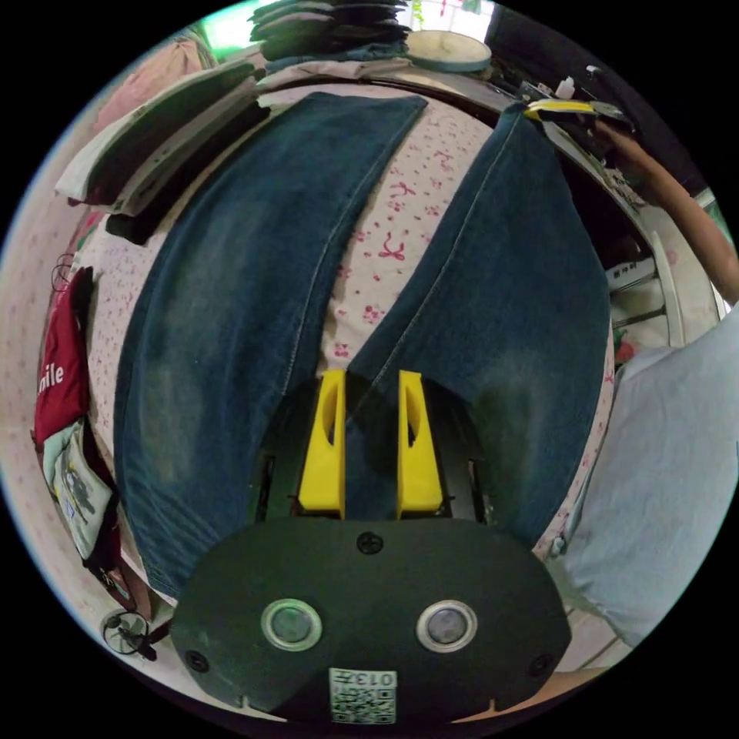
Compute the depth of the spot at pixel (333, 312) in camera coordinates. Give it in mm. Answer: 170mm
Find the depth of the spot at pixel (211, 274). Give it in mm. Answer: 163mm
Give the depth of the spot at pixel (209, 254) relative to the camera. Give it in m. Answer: 0.165m
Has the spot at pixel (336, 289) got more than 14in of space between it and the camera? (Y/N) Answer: N
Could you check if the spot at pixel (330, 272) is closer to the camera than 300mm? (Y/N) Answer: Y
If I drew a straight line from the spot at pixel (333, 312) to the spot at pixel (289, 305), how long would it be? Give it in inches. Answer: 1.5in
